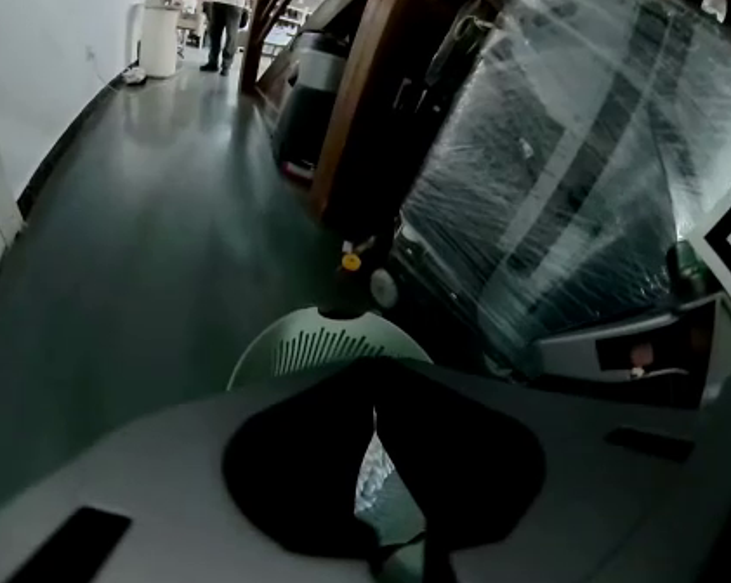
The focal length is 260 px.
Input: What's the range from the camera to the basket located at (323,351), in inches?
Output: 21.2 in or so.
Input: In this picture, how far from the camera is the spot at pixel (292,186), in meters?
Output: It's 1.174 m away.
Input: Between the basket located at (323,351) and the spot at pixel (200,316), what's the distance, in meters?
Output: Looks like 0.374 m.
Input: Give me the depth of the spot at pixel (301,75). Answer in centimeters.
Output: Roughly 87.1 cm.
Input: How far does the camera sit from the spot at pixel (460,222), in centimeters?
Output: Looks like 55.2 cm.
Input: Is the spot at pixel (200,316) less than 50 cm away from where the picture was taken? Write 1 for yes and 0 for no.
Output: 0
